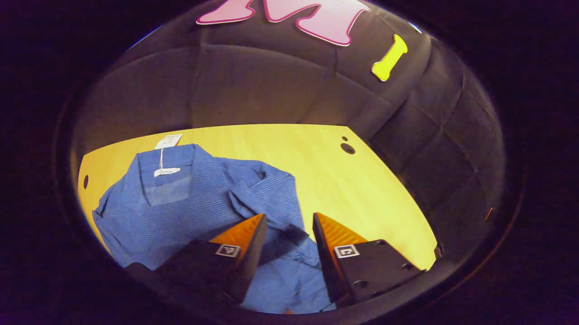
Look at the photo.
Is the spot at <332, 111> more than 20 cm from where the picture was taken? Yes.
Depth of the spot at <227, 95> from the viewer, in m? Seen from the camera, the spot at <227, 95> lies at a depth of 0.248 m.
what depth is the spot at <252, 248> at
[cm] In this image, the depth of the spot at <252, 248> is roughly 8.4 cm.
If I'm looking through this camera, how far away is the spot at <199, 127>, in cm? The spot at <199, 127> sits 28.7 cm from the camera.
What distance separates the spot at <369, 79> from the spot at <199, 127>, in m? The estimated distance from the spot at <199, 127> to the spot at <369, 79> is 0.485 m.
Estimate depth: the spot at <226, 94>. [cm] The range from the camera to the spot at <226, 94> is 24.6 cm.
